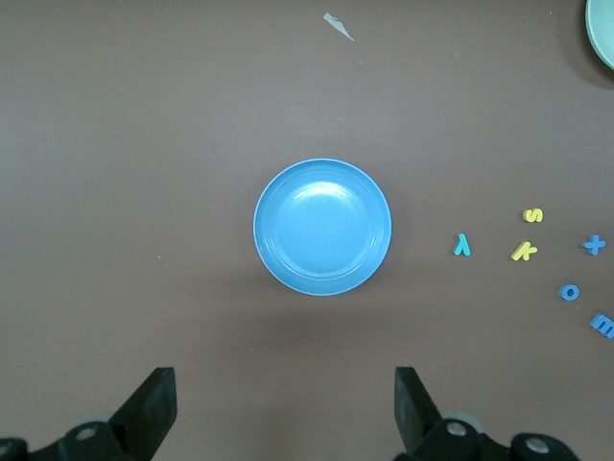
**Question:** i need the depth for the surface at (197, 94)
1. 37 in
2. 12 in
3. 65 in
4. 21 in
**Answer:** 4. 21 in

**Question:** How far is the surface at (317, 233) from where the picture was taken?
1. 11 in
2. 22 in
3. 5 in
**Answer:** 2. 22 in

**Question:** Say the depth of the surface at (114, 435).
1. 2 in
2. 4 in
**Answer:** 2. 4 in

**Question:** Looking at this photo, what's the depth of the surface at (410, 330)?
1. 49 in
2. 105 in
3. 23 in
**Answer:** 3. 23 in

